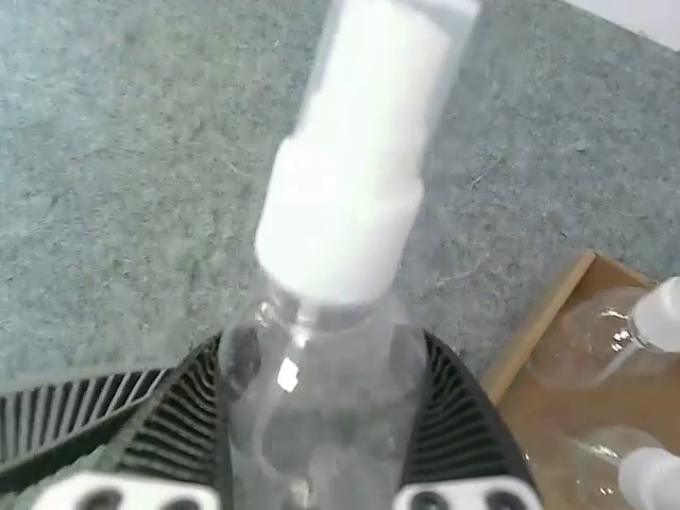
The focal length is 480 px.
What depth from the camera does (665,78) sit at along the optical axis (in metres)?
0.399

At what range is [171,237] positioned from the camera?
0.339 meters

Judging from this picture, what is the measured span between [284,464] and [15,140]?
38.5 cm

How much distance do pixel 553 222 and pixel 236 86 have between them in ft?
0.869

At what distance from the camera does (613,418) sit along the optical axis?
0.974ft

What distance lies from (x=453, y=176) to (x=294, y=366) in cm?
30.2

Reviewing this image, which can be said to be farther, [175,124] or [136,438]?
[175,124]

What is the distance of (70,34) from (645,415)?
519mm

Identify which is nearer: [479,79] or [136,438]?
[136,438]

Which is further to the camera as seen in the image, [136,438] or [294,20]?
[294,20]

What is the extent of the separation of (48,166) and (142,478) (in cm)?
36.0

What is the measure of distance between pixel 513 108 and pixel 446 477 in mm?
367

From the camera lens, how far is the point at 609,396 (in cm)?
30.2

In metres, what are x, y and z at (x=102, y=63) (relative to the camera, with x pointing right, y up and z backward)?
(-0.202, 0.157, -0.392)

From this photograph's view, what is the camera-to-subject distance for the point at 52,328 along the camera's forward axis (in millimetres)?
321

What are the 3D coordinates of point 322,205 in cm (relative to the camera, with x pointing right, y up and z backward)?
(-0.5, 0.9, -8.2)

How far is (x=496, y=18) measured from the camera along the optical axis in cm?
42.5

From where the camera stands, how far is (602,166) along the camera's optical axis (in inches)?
14.70

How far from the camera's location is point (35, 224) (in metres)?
0.346

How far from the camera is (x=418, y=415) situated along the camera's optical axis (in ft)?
0.335

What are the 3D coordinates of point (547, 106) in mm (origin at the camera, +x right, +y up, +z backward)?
(162, 122, -393)
